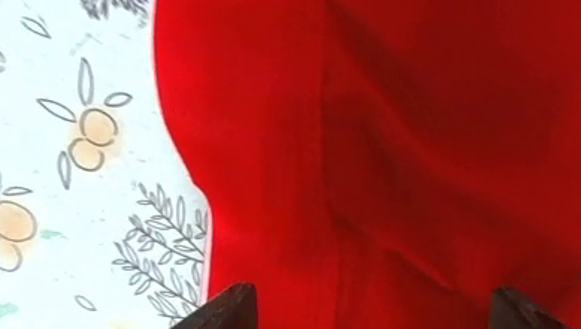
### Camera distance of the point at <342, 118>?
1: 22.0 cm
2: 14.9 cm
2

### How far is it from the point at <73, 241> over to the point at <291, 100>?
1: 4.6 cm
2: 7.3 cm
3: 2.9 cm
2

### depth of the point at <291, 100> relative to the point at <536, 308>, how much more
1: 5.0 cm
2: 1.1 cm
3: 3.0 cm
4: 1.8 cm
3

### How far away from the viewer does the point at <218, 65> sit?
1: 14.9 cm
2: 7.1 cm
1

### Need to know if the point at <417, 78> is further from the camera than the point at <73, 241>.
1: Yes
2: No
2

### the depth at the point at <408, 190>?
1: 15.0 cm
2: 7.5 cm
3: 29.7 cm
1

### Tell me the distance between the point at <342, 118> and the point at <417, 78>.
1.9 cm

